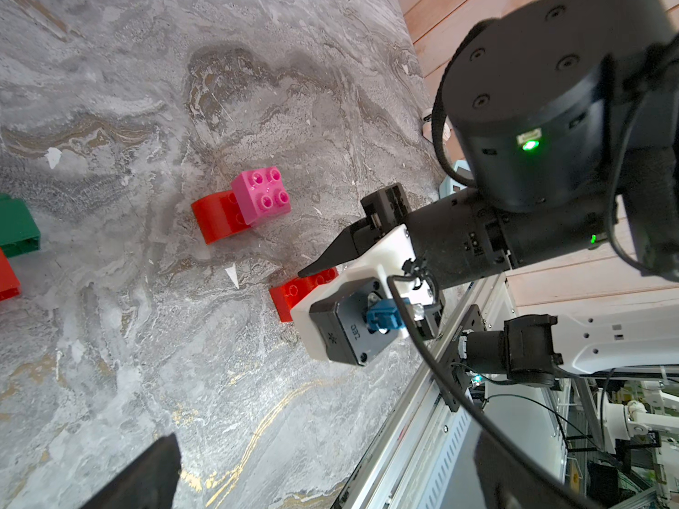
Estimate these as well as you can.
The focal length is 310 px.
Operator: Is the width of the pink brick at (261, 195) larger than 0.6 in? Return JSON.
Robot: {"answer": true}
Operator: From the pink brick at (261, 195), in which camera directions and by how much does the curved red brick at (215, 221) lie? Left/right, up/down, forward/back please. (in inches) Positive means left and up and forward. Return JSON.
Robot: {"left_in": 1.5, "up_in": -0.6, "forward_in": 0.5}
